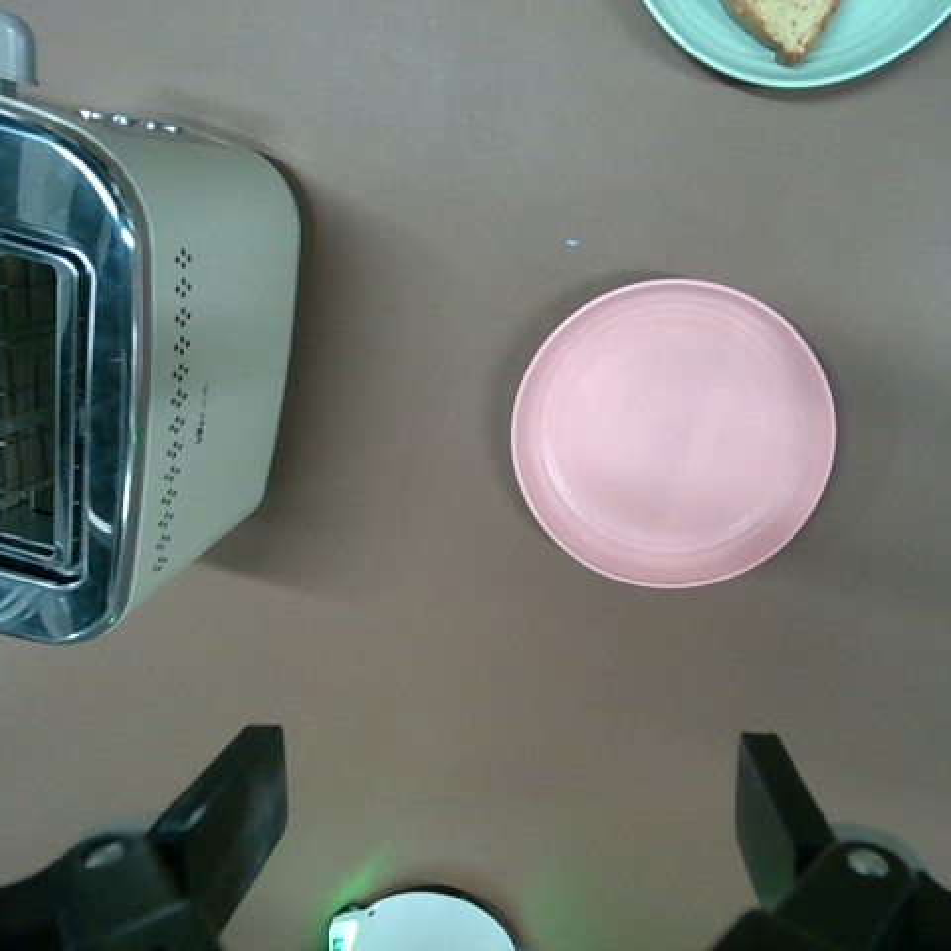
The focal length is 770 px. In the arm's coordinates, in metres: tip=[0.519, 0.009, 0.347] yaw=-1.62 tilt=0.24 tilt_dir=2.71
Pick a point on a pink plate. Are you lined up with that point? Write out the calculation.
Pink plate: at (676, 417)
Where the gripper would land: (593, 415)
Error right in the picture ≈ 0.053 m
Error up in the picture ≈ 0.000 m
Picture right, in the arm's axes = (cos(yaw), sin(yaw)) = (cos(-1.62), sin(-1.62)) = (-0.049, -0.999)
Picture up, in the arm's axes = (-sin(yaw), cos(yaw)) = (0.999, -0.049)
Move = error right * picture right + error up * picture up = 0.053 * (-0.049, -0.999) + 0.000 * (0.999, -0.049) = (-0.003, -0.053) m
Goal = tip + move = (0.519, 0.009) + (-0.003, -0.053) = (0.516, -0.044) m
Distance to move = sqrt((-0.003)^2 + (-0.053)^2) = 0.053 m
Lined up (within 0.02 m)? 0.053 >= 0.02, so no
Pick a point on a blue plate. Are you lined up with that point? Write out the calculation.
Blue plate: at (868, 34)
Where the gripper would land: (593, 415)
Error right in the picture ≈ 0.147 m
Error up in the picture ≈ 0.210 m
Picture right, in the arm's axes = (cos(yaw), sin(yaw)) = (cos(-1.62), sin(-1.62)) = (-0.049, -0.999)
Picture up, in the arm's axes = (-sin(yaw), cos(yaw)) = (0.999, -0.049)
Move = error right * picture right + error up * picture up = 0.147 * (-0.049, -0.999) + 0.210 * (0.999, -0.049) = (0.203, -0.157) m
Goal = tip + move = (0.519, 0.009) + (0.203, -0.157) = (0.722, -0.148) m
Distance to move = sqrt(0.203^2 + (-0.157)^2) = 0.257 m
Lined up (within 0.02 m)? 0.257 >= 0.02, so no
